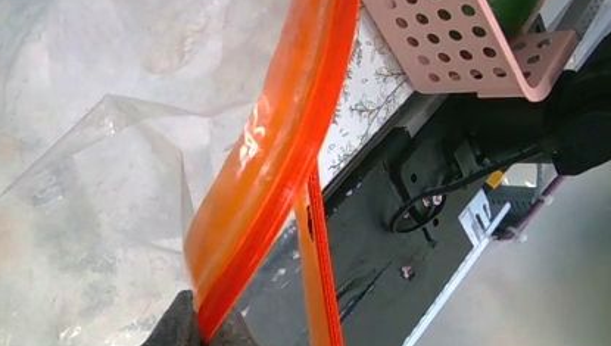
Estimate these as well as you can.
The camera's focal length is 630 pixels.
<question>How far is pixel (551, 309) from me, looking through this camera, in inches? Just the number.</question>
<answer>23.1</answer>
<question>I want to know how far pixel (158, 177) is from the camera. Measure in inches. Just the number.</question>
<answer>12.7</answer>
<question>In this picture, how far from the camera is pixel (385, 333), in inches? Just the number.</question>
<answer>17.2</answer>
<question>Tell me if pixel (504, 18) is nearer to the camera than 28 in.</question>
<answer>Yes</answer>
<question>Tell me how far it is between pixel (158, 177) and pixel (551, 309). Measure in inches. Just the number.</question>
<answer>16.2</answer>
